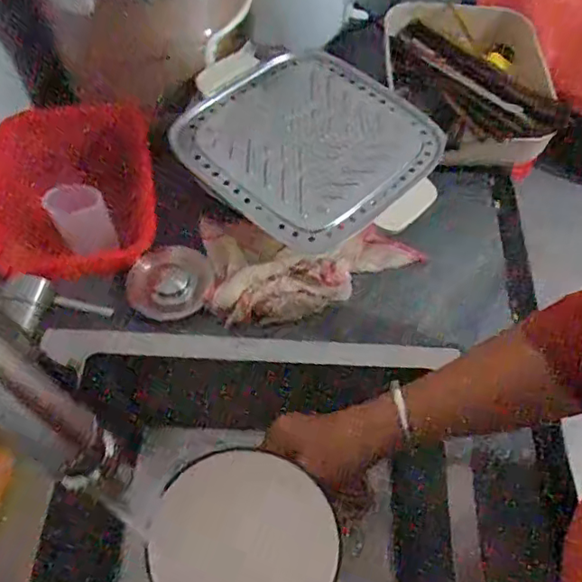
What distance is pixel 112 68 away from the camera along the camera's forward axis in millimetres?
526

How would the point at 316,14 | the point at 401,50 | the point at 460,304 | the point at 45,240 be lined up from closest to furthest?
the point at 45,240
the point at 460,304
the point at 401,50
the point at 316,14

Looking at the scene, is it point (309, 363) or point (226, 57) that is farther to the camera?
point (226, 57)

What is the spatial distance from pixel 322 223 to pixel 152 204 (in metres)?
0.165

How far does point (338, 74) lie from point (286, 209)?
0.196m

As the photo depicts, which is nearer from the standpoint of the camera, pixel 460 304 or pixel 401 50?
pixel 460 304

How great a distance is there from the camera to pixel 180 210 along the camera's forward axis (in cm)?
52.9

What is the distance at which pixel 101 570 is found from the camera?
472 mm

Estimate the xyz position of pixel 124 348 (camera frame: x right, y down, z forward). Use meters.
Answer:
(-0.156, 0.054, 0.518)

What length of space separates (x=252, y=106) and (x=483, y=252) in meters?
0.293

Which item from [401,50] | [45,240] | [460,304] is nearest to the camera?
[45,240]

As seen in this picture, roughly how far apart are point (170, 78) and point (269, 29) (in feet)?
1.030

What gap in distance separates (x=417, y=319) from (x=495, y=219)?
16.0 centimetres

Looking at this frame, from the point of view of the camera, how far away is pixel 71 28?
1.670 feet

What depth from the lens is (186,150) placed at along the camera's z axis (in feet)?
1.768

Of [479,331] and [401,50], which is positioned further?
[401,50]

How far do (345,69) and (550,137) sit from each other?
0.229 m

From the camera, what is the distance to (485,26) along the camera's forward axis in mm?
712

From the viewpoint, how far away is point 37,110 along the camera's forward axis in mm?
537

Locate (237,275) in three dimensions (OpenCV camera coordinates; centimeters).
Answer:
(-5.1, -1.4, 52.7)

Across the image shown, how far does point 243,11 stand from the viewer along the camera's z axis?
0.587m

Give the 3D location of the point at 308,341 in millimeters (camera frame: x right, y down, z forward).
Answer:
(17, 49, 532)

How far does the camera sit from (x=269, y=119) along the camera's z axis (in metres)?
0.566
